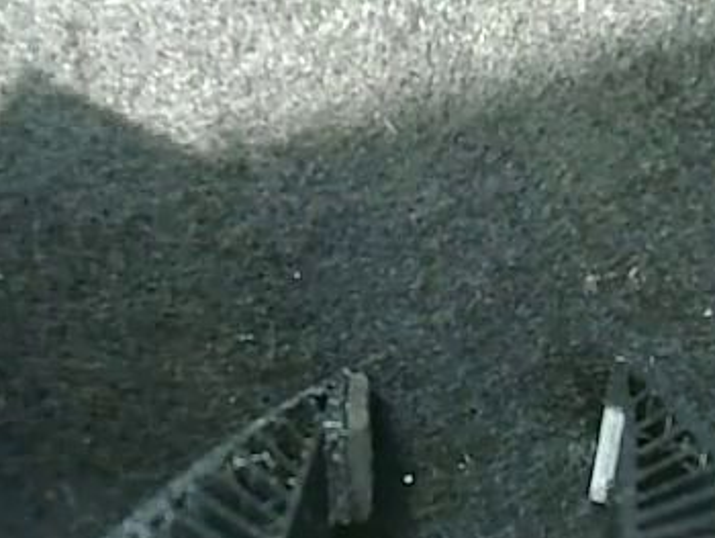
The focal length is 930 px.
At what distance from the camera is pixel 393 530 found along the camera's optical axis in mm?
137

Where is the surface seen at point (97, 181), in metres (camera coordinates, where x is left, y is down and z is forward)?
(0.039, -0.013, 0.141)

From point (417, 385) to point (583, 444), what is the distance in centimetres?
2.5

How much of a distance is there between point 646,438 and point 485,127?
0.174 feet

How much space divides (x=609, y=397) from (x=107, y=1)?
3.66 inches

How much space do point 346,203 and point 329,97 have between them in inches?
0.63

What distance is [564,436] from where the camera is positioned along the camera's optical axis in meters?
0.134

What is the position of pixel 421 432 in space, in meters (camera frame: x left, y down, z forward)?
(-0.009, 0.024, 0.137)

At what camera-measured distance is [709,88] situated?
13.6 centimetres

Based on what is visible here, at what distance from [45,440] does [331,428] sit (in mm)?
48

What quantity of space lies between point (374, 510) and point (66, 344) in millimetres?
52

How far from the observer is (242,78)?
0.139 m

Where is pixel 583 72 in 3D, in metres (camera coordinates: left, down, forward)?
(-0.034, -0.030, 0.139)

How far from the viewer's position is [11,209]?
0.463 feet

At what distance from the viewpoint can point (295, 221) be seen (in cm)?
13.8

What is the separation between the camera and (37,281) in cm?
14.2

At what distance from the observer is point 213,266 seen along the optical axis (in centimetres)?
14.0

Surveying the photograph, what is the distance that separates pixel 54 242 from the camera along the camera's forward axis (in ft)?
0.464
